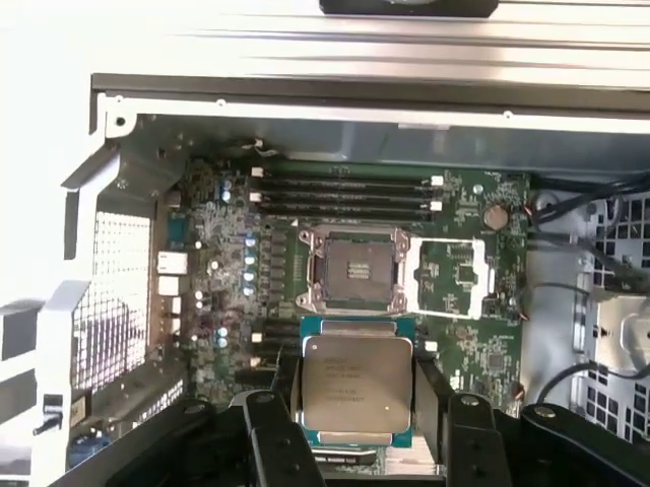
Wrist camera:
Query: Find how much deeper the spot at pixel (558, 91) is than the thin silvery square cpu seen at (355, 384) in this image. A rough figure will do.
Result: 0.03 meters.
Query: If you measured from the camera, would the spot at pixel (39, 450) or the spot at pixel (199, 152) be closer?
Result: The spot at pixel (39, 450).
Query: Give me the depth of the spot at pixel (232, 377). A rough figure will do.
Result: 0.35 meters.
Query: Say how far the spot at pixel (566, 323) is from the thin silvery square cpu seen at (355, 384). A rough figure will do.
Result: 0.29 meters.
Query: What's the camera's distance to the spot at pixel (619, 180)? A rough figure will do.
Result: 0.34 meters.
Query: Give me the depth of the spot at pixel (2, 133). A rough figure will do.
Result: 0.37 meters.
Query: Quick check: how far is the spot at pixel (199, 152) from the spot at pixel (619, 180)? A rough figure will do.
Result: 0.36 meters.
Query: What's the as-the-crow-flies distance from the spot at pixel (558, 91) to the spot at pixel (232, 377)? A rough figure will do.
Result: 0.31 meters.
